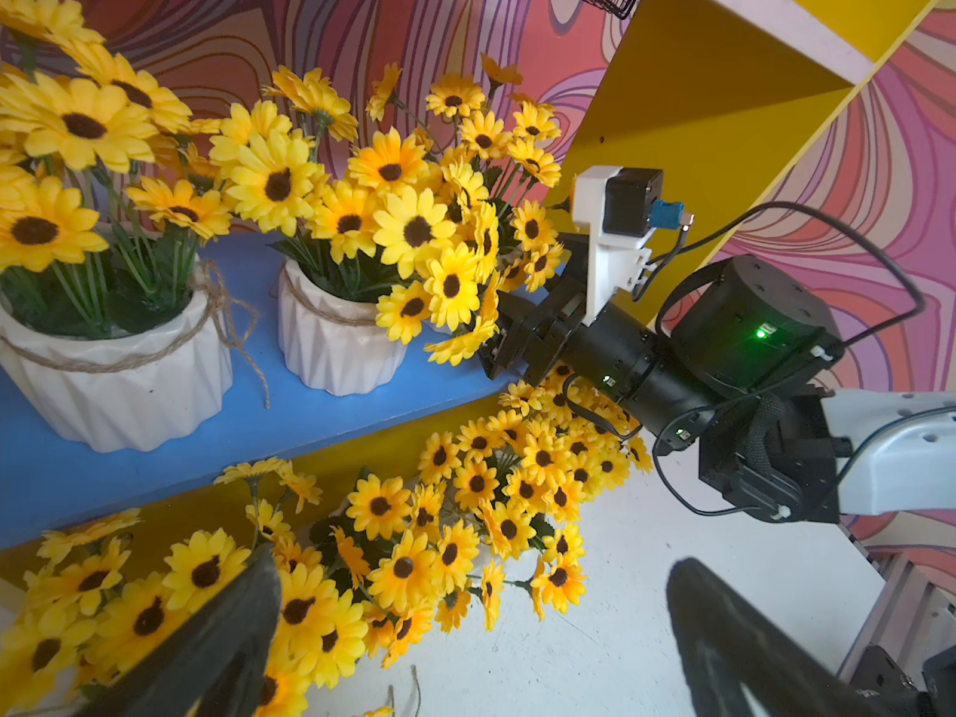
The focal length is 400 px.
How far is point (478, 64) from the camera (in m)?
0.543
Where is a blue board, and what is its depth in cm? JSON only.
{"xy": [40, 484], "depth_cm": 19.7}
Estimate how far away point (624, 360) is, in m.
0.283
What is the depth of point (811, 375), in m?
0.230
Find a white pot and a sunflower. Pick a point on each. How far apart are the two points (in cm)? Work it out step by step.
White pot: pixel (343, 359), depth ≈ 25.6 cm
Sunflower: pixel (379, 509), depth ≈ 24.2 cm
Difference across the image ≈ 8.8 cm
Depth difference = 25.6 − 24.2 = 1.4 cm
Total distance = √(difference across the image² + depth difference²) = √(8.8² + 1.4²) = 8.9 cm
